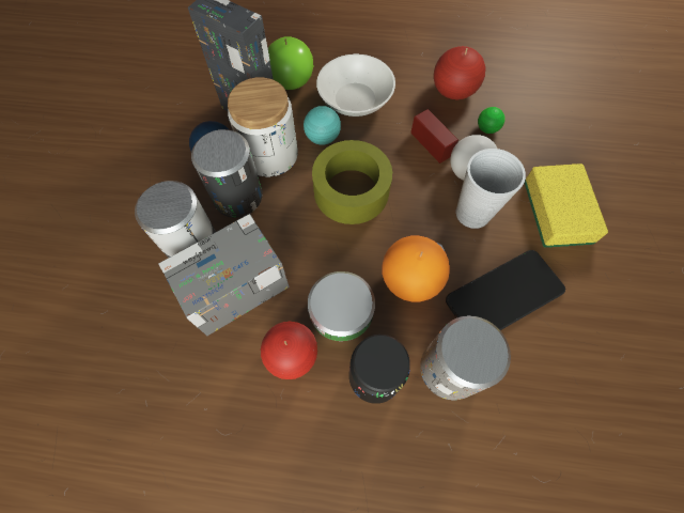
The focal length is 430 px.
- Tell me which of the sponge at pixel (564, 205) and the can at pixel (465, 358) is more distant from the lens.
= sponge
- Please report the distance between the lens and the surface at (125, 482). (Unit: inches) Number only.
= 19.2
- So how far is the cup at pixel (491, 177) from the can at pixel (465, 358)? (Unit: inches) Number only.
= 10.7
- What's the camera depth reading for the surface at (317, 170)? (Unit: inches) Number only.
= 23.9
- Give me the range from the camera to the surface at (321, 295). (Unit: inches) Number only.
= 21.4
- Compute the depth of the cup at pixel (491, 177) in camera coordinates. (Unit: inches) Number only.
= 23.4
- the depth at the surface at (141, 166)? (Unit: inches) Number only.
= 26.2
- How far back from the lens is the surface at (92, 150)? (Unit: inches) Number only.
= 26.7
